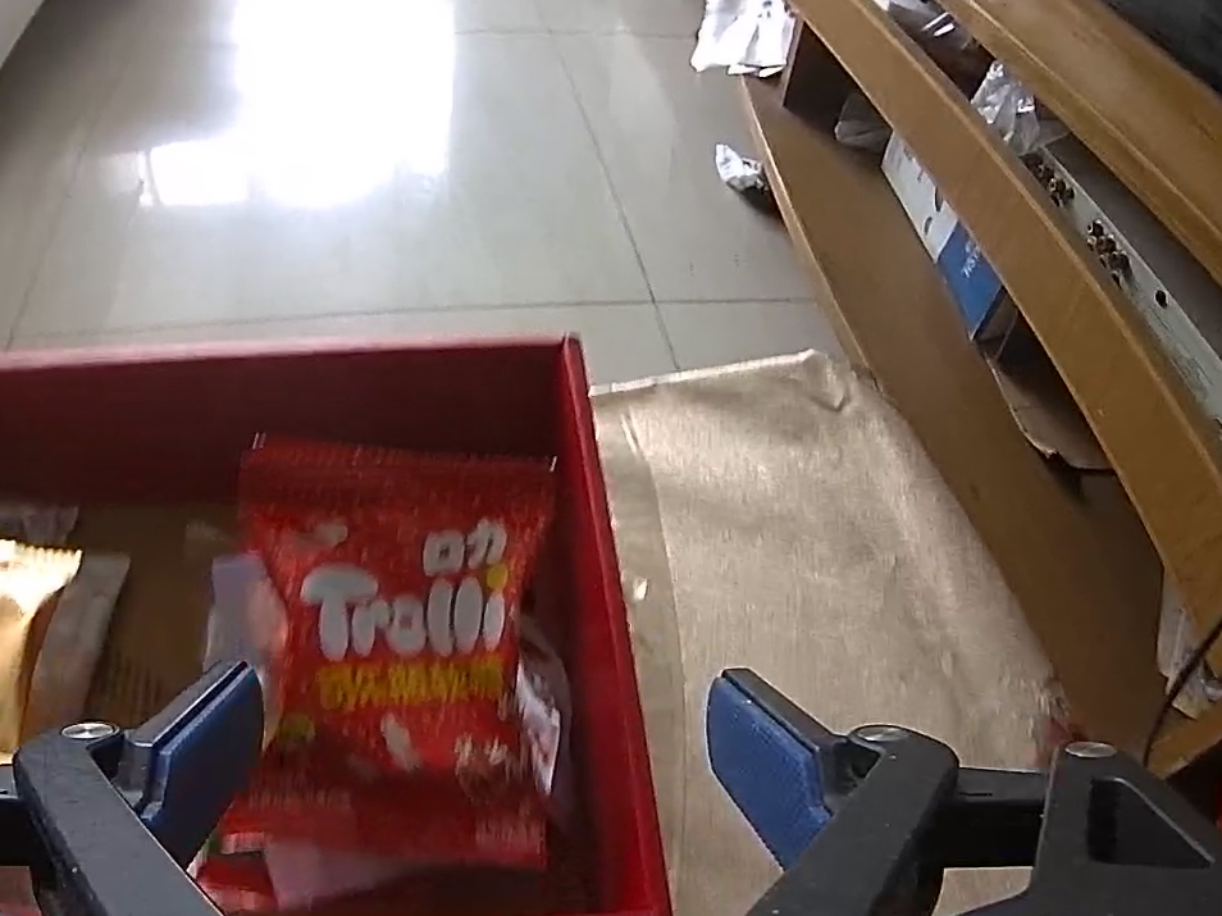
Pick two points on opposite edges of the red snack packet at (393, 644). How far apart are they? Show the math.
Physical size: about 9.8 cm
Opposite edges: (383, 854), (404, 452)
Size in pixels = sqrt((404 - 383)^2 + (854 - 452)^2) = 403 px
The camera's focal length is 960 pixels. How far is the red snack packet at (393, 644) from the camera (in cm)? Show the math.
Distance from the camera = focal length * physical size / size in pixels = 960 * 9.8 / 403 = 23.3 cm
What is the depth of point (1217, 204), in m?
0.325
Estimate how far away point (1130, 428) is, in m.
0.379
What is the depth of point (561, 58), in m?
1.146
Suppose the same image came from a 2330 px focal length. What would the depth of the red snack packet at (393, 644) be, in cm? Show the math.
Distance from the camera = focal length * physical size / size in pixels = 2330 * 9.8 / 403 = 56.7 cm
